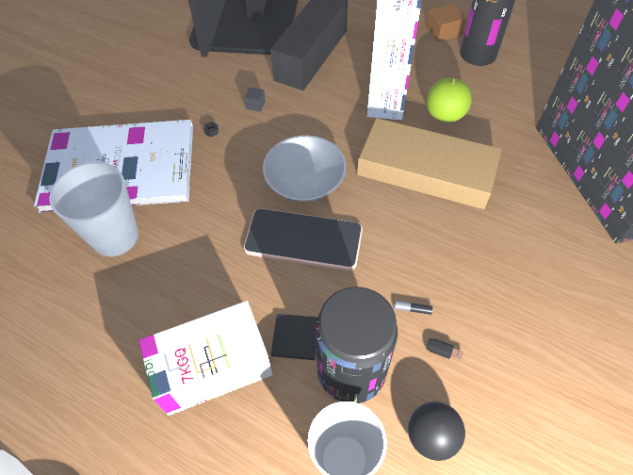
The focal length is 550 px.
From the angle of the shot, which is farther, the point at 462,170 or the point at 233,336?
the point at 462,170

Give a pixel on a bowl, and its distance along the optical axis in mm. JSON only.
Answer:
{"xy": [304, 168], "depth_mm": 777}

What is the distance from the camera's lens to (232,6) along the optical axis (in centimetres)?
97.0

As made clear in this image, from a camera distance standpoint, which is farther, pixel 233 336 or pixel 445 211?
pixel 445 211

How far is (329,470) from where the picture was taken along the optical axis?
1.846 ft

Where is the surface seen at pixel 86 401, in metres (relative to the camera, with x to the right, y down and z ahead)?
(-0.257, 0.183, 0.608)

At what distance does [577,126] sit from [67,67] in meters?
0.790

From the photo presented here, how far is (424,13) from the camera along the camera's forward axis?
964 millimetres

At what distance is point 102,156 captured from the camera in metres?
0.779

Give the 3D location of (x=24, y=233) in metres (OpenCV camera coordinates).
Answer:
(-0.393, -0.006, 0.729)

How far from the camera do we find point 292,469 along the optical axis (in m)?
0.567

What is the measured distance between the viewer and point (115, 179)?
26.47 inches

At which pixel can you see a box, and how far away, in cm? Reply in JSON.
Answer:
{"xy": [430, 163], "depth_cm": 73.7}

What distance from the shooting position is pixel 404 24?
689 mm

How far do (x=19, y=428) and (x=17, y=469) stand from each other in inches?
8.26

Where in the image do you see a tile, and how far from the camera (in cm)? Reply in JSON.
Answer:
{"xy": [295, 336], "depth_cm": 63.8}

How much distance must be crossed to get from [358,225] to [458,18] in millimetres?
428

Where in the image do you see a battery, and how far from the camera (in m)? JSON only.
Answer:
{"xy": [413, 307], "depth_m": 0.653}

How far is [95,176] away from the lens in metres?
0.676

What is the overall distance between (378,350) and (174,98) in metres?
0.564
